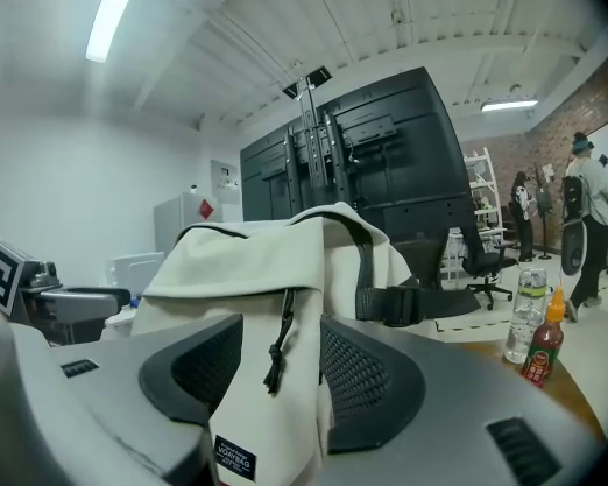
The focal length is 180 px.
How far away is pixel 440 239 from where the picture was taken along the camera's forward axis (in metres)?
0.561

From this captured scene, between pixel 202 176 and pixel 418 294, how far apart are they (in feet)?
8.242

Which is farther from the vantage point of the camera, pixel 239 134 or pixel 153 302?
pixel 239 134

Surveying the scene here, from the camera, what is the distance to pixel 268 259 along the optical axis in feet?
0.551

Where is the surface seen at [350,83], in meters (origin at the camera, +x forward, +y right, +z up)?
(1.739, 0.658, 2.002)

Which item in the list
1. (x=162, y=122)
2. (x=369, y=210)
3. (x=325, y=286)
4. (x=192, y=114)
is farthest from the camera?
(x=192, y=114)

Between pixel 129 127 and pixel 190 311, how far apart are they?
2.469 meters

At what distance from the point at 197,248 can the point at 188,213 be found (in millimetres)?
1484

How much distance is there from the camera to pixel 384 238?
195mm

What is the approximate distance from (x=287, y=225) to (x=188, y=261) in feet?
0.435

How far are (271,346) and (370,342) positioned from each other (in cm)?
8.7

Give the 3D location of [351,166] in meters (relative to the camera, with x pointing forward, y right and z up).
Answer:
(0.653, 0.191, 0.298)

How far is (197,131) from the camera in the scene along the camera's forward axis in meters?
1.952

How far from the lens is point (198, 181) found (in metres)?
1.980

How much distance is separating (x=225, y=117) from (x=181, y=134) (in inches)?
31.33

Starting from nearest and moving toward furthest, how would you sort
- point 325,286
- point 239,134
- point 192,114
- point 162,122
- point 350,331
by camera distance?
1. point 350,331
2. point 325,286
3. point 162,122
4. point 192,114
5. point 239,134

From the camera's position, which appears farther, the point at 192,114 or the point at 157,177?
the point at 192,114

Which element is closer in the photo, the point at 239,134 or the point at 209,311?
the point at 209,311

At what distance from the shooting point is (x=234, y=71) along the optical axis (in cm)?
140.5

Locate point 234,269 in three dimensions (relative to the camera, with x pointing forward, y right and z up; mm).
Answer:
(171, -70, -28)

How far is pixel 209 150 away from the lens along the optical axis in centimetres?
202.0

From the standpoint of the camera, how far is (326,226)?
0.208 metres

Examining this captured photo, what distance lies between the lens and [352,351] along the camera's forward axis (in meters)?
0.074
